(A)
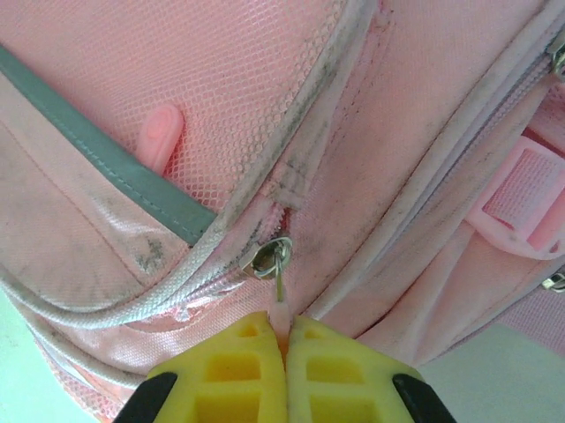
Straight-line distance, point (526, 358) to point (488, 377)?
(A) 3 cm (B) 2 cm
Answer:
(B)
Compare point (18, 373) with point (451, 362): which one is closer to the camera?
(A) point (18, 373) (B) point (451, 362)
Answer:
(B)
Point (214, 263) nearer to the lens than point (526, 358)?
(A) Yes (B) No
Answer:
(A)
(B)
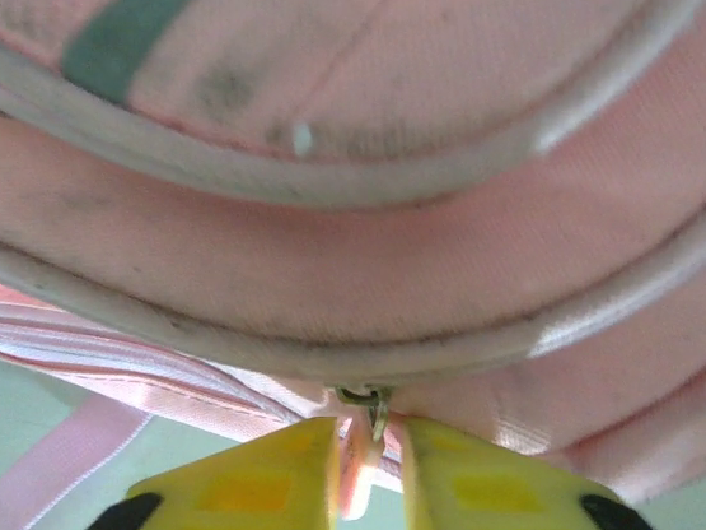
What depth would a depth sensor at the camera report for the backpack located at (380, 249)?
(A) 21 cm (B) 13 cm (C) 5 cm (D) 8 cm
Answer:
(D)
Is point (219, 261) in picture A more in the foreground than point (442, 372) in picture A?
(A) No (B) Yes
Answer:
(B)
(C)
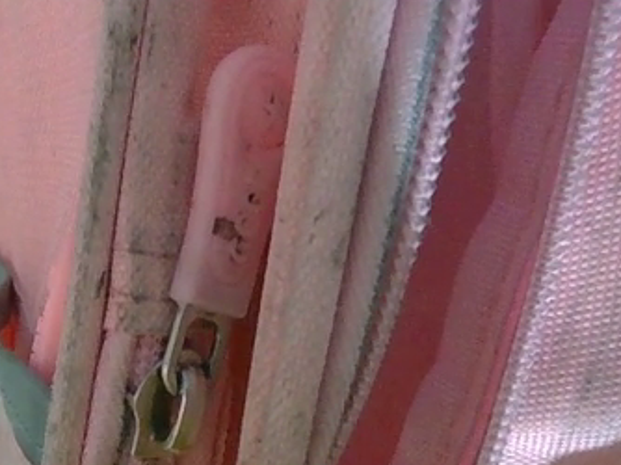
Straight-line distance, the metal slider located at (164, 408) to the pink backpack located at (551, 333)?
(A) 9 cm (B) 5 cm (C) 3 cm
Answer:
(B)
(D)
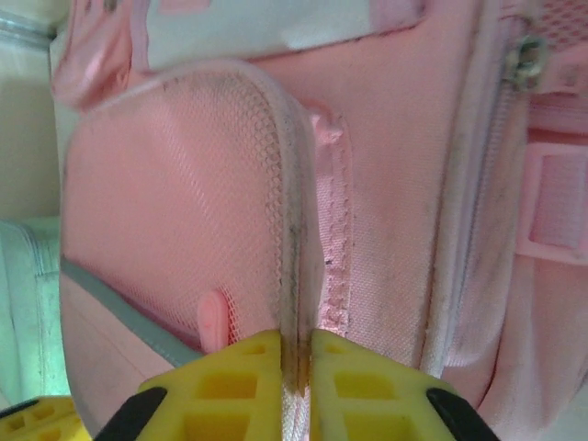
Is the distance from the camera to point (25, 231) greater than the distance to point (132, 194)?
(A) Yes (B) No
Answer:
(A)
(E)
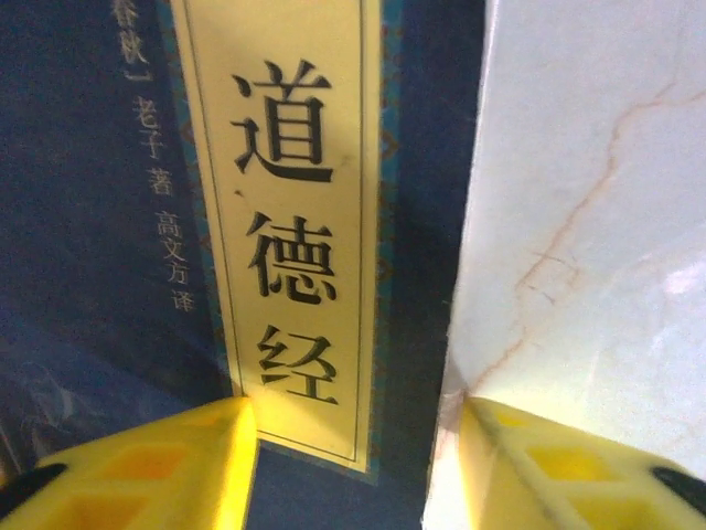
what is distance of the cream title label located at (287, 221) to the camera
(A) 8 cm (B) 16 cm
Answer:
(A)
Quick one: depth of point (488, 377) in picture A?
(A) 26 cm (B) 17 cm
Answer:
(B)
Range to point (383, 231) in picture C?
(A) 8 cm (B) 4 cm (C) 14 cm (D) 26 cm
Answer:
(A)
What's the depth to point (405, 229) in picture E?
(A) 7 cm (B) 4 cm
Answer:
(A)
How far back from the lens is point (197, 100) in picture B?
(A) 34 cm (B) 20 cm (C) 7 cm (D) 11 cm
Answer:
(C)
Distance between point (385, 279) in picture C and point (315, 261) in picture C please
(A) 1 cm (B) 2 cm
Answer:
(A)
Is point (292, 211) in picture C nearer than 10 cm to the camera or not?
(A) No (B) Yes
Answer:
(B)
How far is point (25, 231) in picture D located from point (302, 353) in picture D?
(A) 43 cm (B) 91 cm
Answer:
(A)
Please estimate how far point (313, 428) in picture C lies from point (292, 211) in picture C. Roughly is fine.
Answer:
2 cm
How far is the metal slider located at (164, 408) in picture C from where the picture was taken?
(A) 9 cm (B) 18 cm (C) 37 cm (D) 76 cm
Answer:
(A)
